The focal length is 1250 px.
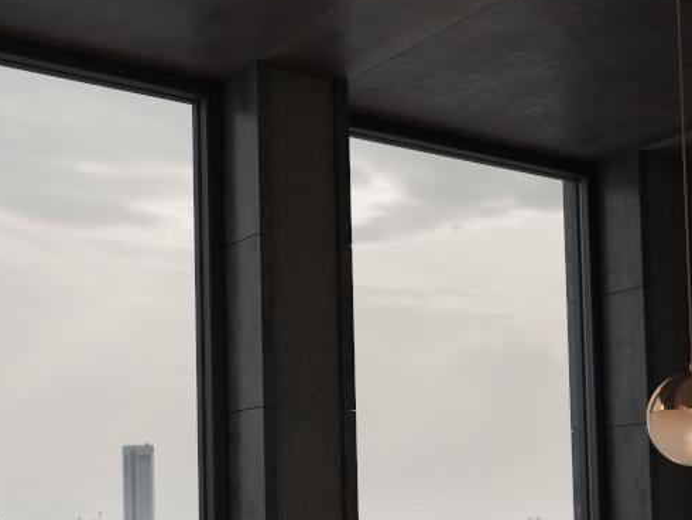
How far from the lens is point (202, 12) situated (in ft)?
13.5

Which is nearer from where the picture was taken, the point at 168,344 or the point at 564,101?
the point at 168,344

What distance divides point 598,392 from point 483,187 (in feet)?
3.43

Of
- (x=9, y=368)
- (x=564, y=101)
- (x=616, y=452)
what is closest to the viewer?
(x=9, y=368)

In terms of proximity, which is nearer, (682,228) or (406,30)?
(406,30)

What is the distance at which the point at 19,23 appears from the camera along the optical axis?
419 centimetres

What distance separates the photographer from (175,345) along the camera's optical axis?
4430 millimetres

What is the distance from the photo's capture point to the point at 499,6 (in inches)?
160

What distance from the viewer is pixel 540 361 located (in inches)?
212

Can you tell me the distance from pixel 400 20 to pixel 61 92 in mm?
1166

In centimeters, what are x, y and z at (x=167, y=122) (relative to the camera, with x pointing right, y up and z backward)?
(-63, 48, -459)

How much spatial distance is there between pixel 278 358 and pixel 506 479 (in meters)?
1.36

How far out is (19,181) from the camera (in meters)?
4.23

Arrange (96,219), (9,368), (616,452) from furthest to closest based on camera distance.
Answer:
(616,452), (96,219), (9,368)

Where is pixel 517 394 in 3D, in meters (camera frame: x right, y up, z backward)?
(0.73, -0.57, -5.29)

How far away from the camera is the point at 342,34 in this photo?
4.29 m

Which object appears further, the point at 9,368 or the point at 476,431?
the point at 476,431

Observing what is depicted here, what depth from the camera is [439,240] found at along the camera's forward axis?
205 inches

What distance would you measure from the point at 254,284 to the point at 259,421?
0.47 m

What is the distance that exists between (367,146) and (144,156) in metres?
0.97

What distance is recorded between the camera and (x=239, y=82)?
458cm

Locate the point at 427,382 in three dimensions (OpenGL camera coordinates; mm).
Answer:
(327, -490, -5025)

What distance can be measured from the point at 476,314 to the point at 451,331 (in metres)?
0.16
